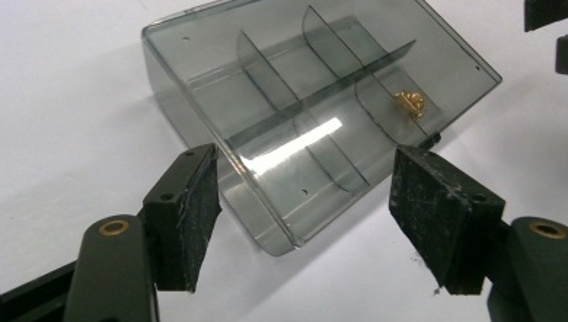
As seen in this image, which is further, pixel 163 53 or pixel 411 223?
pixel 163 53

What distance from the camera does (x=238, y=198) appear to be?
14.8 cm

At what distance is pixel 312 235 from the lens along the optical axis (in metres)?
0.12

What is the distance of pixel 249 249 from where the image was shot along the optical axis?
0.16 metres

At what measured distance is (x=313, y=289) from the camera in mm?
158

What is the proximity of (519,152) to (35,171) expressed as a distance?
0.32m

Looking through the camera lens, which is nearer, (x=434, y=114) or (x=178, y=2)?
(x=178, y=2)

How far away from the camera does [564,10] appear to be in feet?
0.65

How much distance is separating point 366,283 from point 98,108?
6.72 inches

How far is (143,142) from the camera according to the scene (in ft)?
0.54

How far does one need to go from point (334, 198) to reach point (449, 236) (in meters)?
0.11

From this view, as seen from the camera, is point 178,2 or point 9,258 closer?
point 9,258

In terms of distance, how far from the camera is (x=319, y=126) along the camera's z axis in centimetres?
20.1

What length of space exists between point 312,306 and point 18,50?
207 mm

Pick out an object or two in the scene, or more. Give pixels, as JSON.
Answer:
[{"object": "smoky clear compartment box", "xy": [206, 69]}]

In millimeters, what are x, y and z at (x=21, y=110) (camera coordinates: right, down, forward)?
(-133, -26, 153)

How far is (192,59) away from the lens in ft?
0.59

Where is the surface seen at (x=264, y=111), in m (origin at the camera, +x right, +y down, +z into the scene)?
(-0.012, -0.030, 0.193)
